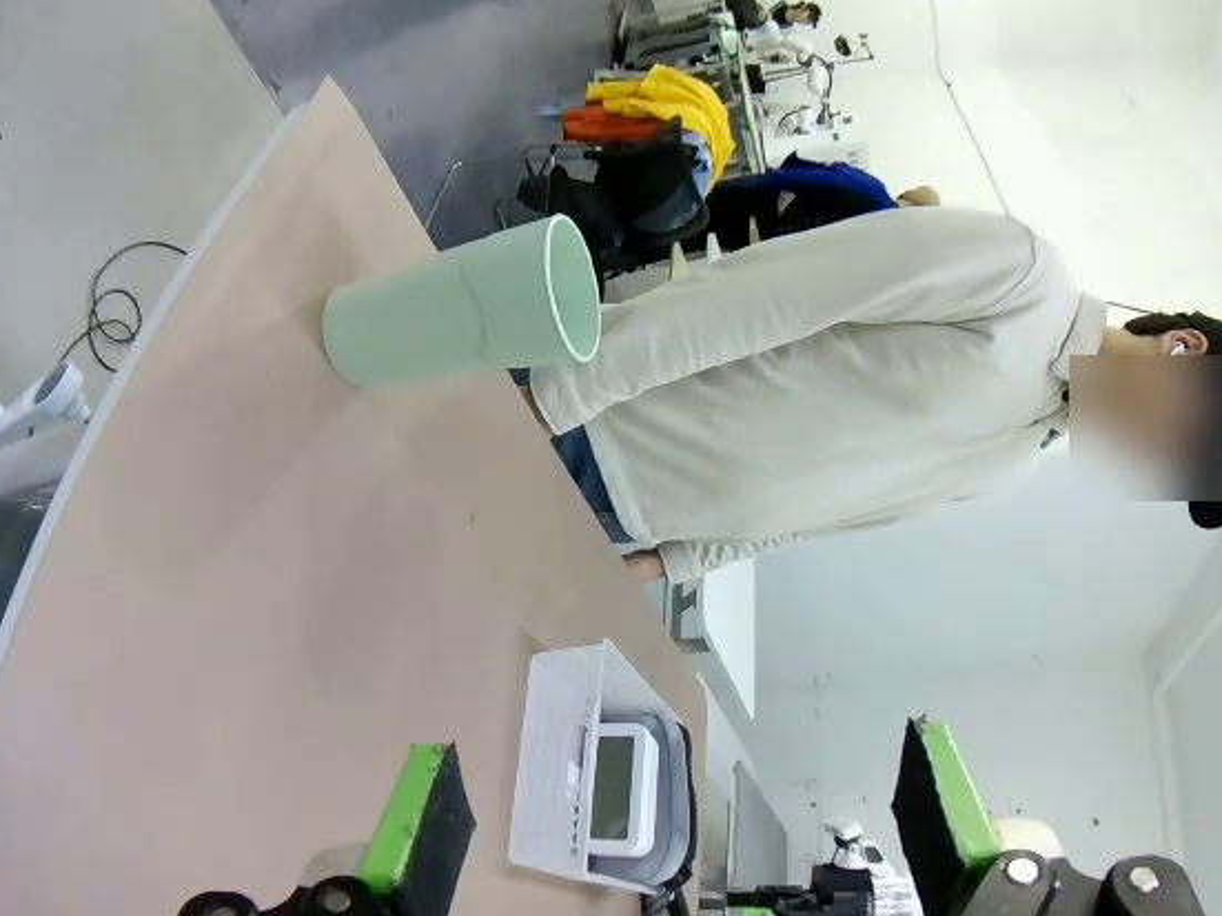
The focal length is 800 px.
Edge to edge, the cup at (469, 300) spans 7.3 centimetres.
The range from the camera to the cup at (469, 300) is 43.4 centimetres.
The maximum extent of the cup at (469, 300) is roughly 17.5 centimetres.
